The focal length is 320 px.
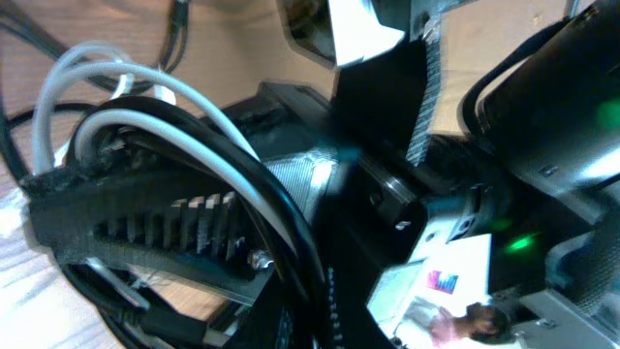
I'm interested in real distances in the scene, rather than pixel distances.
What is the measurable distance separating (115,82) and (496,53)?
2.491ft

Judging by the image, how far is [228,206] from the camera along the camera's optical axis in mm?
93

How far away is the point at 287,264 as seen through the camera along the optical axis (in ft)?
0.255

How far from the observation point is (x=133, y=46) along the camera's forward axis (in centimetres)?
26.0

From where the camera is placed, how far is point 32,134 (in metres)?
0.210

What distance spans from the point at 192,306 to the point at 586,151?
423 mm

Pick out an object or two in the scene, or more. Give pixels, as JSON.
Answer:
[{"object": "white cable", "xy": [202, 153]}, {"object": "black cable", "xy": [299, 227]}, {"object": "green light", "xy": [523, 242]}]

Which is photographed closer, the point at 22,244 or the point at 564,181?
the point at 564,181

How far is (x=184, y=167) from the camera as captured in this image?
0.279 ft

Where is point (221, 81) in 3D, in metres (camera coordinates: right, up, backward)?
(-0.105, 0.107, -0.363)

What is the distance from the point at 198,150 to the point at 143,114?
18mm

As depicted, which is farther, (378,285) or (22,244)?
(22,244)

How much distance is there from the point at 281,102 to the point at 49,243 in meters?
0.083

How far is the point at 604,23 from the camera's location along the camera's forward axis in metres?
0.101

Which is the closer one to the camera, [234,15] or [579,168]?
[579,168]

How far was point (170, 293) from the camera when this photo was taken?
1.185 ft

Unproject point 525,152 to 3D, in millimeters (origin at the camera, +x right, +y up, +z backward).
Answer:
(83, 9, -121)

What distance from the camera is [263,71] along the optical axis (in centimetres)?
43.4
